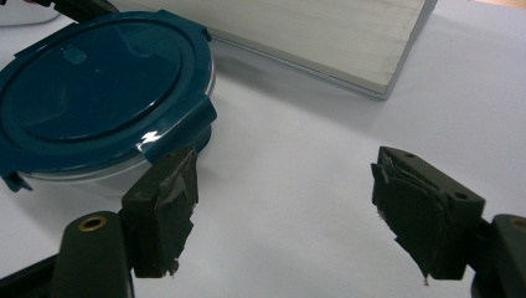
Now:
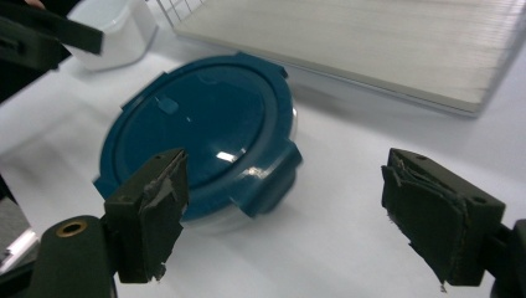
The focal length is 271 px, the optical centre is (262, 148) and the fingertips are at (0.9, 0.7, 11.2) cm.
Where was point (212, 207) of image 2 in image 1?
[114, 158]
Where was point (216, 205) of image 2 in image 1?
[120, 157]
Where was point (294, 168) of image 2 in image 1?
[209, 124]
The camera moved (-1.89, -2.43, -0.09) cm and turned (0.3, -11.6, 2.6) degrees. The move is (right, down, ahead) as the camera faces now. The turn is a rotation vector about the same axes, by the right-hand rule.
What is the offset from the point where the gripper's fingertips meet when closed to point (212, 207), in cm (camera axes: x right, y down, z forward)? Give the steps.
Match in image 1: (114, 158)
Lens distortion: small
Corrected for the turn = (114, 158) rotated by (-0.3, 11.6, -2.6) degrees = (179, 164)
Parallax in y = 164 − 207 = -43 px
Pixels from centre = 164 − 148 = 16 px
Depth = (focal length × move down − pixels from centre × move ahead) / parallax = (271 × (-2.43) − 16 × (-0.09)) / (-43) = (-658.53 − (-1.44)) / (-43) = -657.09 / (-43) = 15.3 cm
Right of the camera = (x − centre x) × depth / focal length = (212 − 262) × 15.3 / 271 = -2.8 cm
Down from the camera = (y − centre y) × depth / focal length = (207 − 148) × 15.3 / 271 = 3.3 cm
From the fingertips = (right, down, depth) − fingertips = (-2.8, 3.3, 15.3) − (0.9, 0.7, 11.2) = (-3.7, 2.6, 4.1) cm
Between the fingers? no
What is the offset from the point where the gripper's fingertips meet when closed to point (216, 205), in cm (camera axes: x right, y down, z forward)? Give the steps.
Match in image 1: (120, 157)
Lens distortion: small
Corrected for the turn = (120, 157) rotated by (-0.3, 11.6, -2.6) degrees = (185, 162)
Parallax in y = 162 − 205 = -43 px
Pixels from centre = 162 − 148 = 14 px
Depth = (focal length × move down − pixels from centre × move ahead) / parallax = (271 × (-2.43) − 14 × (-0.09)) / (-43) = (-658.53 − (-1.26)) / (-43) = -657.27 / (-43) = 15.3 cm
Right of the camera = (x − centre x) × depth / focal length = (216 − 262) × 15.3 / 271 = -2.6 cm
Down from the camera = (y − centre y) × depth / focal length = (205 − 148) × 15.3 / 271 = 3.2 cm
From the fingertips = (right, down, depth) − fingertips = (-2.6, 3.2, 15.3) − (0.9, 0.7, 11.2) = (-3.5, 2.5, 4.1) cm
Between the fingers? no
